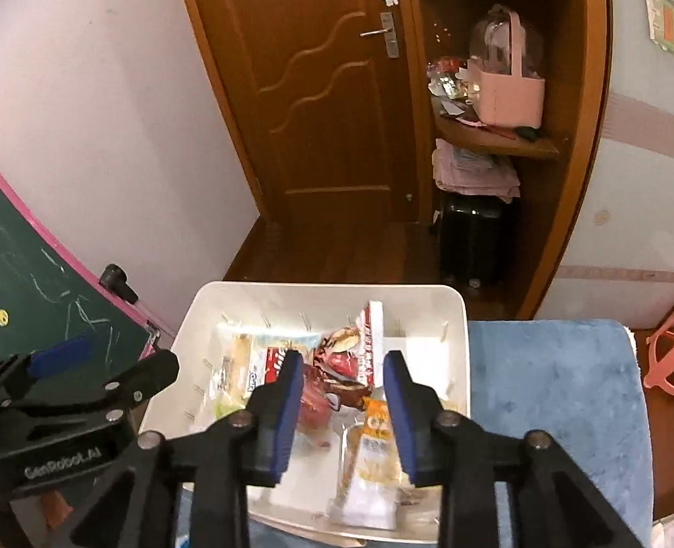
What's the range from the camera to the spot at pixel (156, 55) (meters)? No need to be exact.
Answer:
0.80 m
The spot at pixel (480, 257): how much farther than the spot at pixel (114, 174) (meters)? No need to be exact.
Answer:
0.31 m
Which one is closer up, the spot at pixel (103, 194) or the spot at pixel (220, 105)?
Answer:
The spot at pixel (103, 194)
